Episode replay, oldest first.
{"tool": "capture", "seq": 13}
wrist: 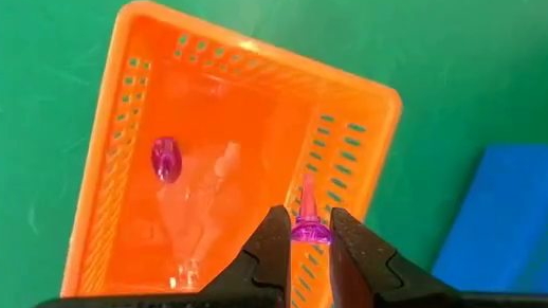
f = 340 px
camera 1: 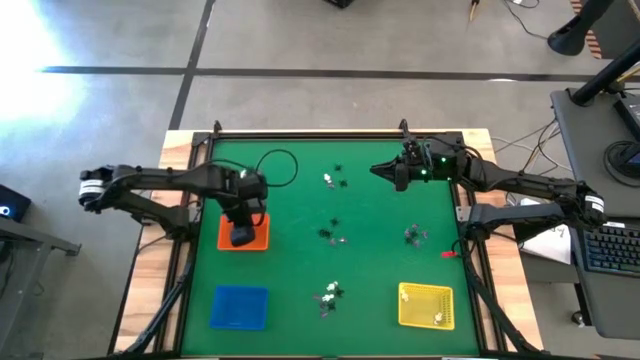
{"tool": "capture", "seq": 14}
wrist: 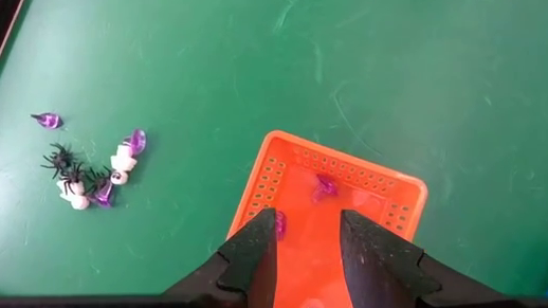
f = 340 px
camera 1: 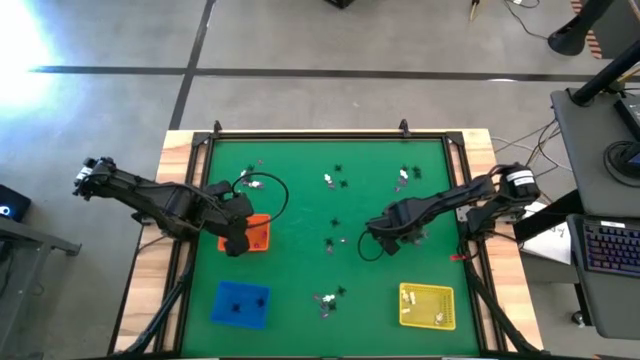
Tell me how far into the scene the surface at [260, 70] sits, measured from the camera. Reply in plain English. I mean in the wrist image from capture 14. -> I'd estimate 0.31m.
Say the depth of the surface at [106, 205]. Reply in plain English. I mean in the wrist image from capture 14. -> About 0.31m from the camera.
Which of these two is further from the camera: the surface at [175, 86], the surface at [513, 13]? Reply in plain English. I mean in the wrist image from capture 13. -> The surface at [513, 13] is more distant.
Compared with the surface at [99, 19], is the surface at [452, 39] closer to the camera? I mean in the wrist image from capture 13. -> No.
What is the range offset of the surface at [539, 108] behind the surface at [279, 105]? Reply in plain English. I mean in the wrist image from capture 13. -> My estimate is 0.06m.
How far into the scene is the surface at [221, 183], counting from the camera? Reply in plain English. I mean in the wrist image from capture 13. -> It's 0.19m away.
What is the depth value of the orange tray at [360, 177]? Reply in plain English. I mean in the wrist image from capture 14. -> It's about 0.25m away.
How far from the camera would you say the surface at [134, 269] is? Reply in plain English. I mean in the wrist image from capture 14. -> About 0.31m from the camera.
